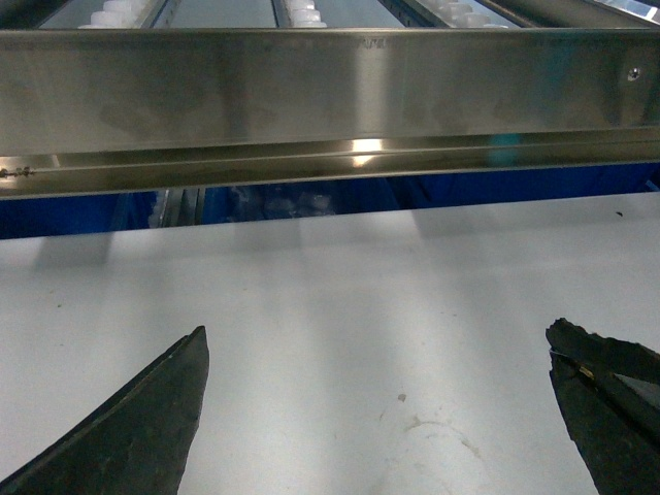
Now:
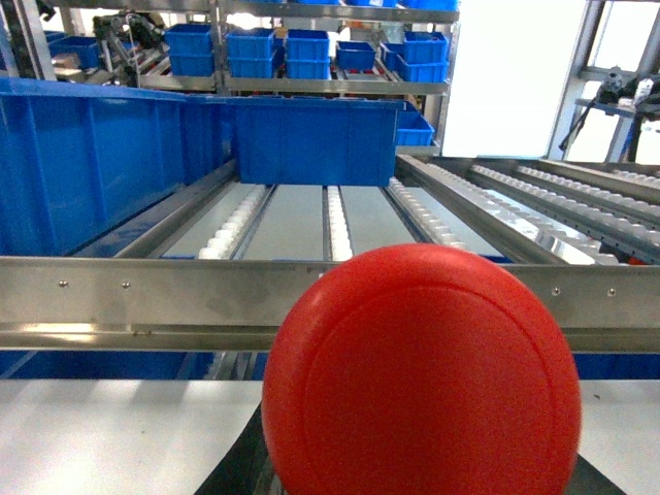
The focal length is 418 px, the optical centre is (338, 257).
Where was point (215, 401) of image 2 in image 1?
[155, 257]
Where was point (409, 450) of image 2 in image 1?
moved
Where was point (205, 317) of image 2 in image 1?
[106, 138]
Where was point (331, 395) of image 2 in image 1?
moved
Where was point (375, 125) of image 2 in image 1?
out of view
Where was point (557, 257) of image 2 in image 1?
[634, 21]
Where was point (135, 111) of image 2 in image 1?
out of view
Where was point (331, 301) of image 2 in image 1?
moved
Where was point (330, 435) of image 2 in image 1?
moved
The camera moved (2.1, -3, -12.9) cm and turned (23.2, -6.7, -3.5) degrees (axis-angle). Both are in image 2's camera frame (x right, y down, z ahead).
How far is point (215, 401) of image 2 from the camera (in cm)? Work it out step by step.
Match in image 1: (155, 257)
Lens distortion: small
With the camera's turn undone = (155, 257) rotated by (-23.2, 6.7, 3.5) degrees = (194, 421)
Parallax in x = 194 - 215 = -21 px
Pixels from centre = 194 - 338 = -144 px
Depth = (focal length · move right - pixels from centre · move ahead) / parallax = (418 · 2.1 - (-144) · (-12.9)) / (-21) = (877.8 - 1857.6) / (-21) = -979.8 / (-21) = 46.7 cm
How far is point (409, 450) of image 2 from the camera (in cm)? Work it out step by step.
Match in image 1: it moved, so can't triangulate
Depth by eye ≈ 6.4 cm
